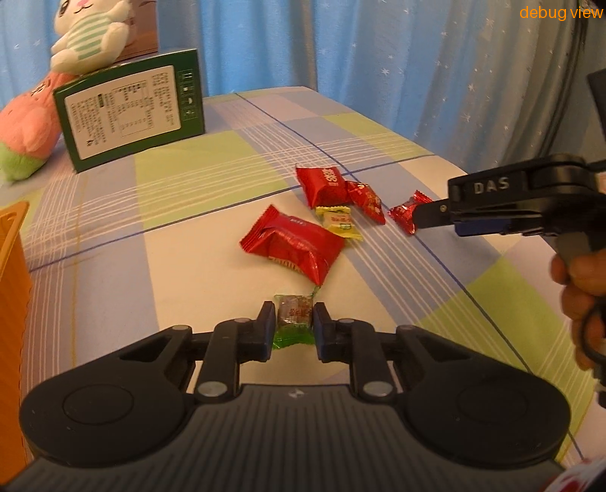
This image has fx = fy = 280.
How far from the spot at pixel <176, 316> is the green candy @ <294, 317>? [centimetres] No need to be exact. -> 9 cm
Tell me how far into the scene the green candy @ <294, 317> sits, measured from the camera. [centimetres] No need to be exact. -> 14 cm
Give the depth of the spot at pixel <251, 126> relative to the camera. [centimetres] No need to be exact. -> 40 cm
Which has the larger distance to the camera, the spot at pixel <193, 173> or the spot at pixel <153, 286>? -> The spot at pixel <193, 173>
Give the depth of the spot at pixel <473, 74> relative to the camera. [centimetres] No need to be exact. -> 68 cm
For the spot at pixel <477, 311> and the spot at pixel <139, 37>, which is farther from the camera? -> The spot at pixel <139, 37>
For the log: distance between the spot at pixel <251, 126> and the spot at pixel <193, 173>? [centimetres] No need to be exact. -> 15 cm
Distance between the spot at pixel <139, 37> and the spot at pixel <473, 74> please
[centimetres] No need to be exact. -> 94 cm
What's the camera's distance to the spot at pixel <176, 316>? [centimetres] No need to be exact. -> 17 cm
